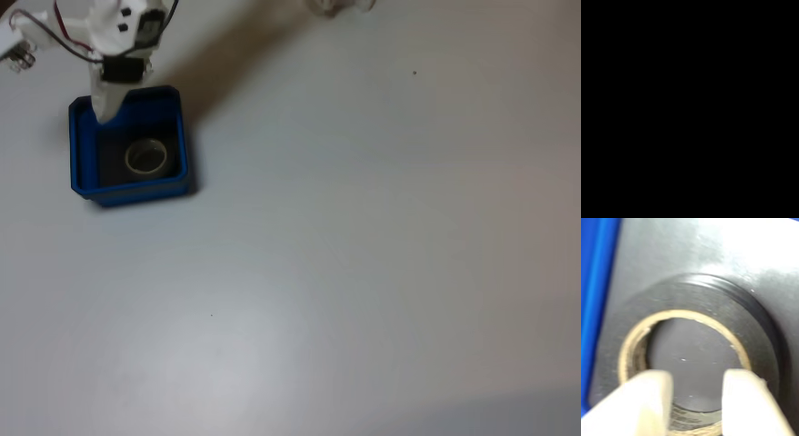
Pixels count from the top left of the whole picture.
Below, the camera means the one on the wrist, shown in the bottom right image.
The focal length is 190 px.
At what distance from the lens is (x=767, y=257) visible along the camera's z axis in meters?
0.162

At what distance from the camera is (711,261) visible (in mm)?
171

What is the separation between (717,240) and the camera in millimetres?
168

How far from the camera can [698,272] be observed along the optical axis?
0.173 m

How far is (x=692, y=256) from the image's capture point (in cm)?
17.3

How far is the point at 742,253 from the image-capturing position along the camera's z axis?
0.543 ft

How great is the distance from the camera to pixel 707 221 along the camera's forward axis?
16.8 centimetres

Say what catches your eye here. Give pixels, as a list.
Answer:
- black tape roll (759, 335)

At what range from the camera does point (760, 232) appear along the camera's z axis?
0.529 feet
